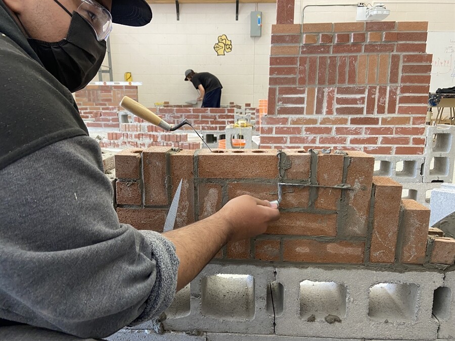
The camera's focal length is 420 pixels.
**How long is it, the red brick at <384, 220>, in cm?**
19.2 cm

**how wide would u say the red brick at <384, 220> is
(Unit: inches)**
2.3 in

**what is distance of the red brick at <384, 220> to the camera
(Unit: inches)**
37.6 in

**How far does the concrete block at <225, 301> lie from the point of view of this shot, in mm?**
1081 mm

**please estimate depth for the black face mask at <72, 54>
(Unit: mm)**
772 mm

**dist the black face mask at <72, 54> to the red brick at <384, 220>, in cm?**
74.6 cm

